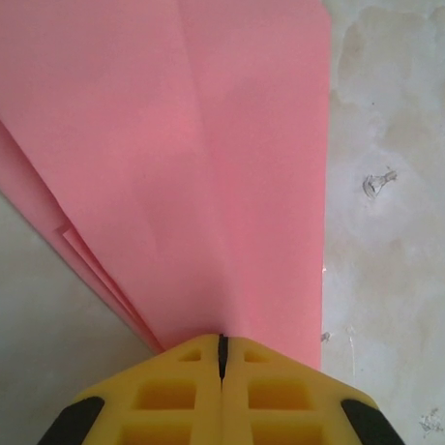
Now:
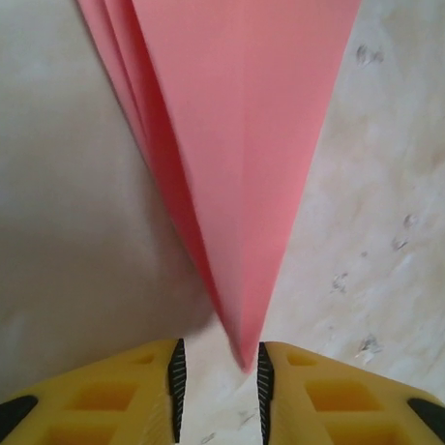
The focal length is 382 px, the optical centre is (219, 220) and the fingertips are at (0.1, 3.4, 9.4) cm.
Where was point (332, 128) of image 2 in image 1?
[361, 271]
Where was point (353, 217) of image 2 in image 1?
[421, 346]
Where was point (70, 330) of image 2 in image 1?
out of view
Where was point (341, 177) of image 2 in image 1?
[389, 315]
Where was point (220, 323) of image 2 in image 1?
out of view
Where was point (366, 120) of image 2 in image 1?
[399, 244]
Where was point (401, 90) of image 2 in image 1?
[431, 192]
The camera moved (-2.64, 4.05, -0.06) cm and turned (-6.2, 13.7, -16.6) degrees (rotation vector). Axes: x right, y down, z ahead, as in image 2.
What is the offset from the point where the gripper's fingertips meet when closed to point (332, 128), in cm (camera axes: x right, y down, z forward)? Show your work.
Match in image 1: (361, 271)
Lens distortion: small
Without the rotation = (361, 271) rotated by (6.2, -13.7, 16.6) degrees = (251, 251)
Disparity in y = 251 − 128 = 123 px
Pixels from centre = 251 − 220 = 31 px
Depth = (focal length × move down − pixels from centre × move ahead) / disparity = (382 × 4.05 − 31 × (-0.06)) / 123 = (1547.1 − (-1.86)) / 123 = 1548.96 / 123 = 12.6 cm
Right of the camera = (x − centre x) × depth / focal length = (332 − 219) × 12.6 / 382 = 3.7 cm
Down from the camera = (y − centre y) × depth / focal length = (128 − 220) × 12.6 / 382 = -3.0 cm
Offset = (right, down, depth) − fingertips = (3.7, -3.0, 12.6) − (0.1, 3.4, 9.4) = (3.6, -6.4, 3.2) cm
Between the fingers? no
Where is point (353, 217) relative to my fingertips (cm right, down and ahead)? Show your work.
Match in image 1: (421, 346)
Lens distortion: small
Without the rotation = (421, 346) rotated by (6.2, -13.7, 16.6) degrees = (279, 328)
Disparity in y = 328 − 217 = 111 px
Pixels from centre = 328 − 220 = 108 px
Depth = (focal length × move down − pixels from centre × move ahead) / disparity = (382 × 4.05 − 108 × (-0.06)) / 111 = (1547.1 − (-6.48)) / 111 = 1553.58 / 111 = 14.0 cm
Right of the camera = (x − centre x) × depth / focal length = (353 − 219) × 14.0 / 382 = 4.9 cm
Down from the camera = (y − centre y) × depth / focal length = (217 − 220) × 14.0 / 382 = -0.1 cm
Offset = (right, down, depth) − fingertips = (4.9, -0.1, 14.0) − (0.1, 3.4, 9.4) = (4.8, -3.5, 4.6) cm
Between the fingers? no
